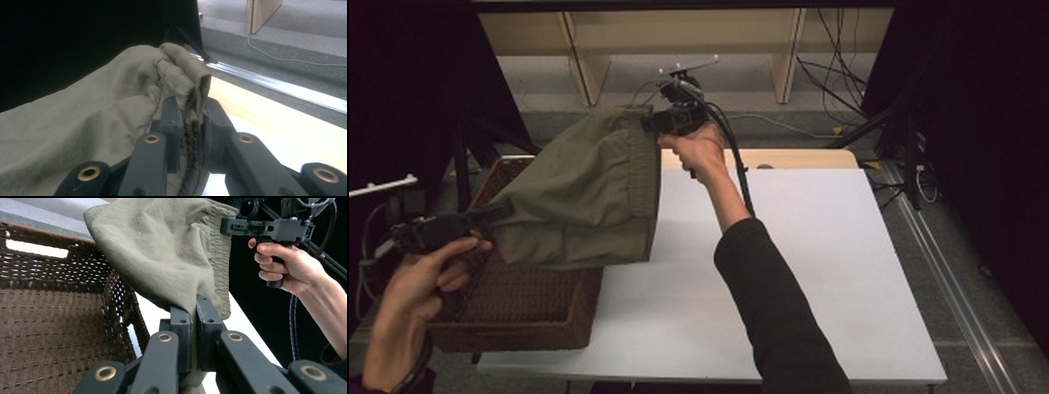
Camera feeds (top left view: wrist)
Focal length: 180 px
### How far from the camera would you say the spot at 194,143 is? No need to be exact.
84 millimetres

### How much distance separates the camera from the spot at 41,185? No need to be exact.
159 millimetres

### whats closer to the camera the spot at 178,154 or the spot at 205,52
The spot at 178,154

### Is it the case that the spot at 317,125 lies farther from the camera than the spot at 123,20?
Nope

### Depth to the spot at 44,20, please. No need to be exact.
859 millimetres

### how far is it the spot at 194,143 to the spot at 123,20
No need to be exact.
1249 millimetres

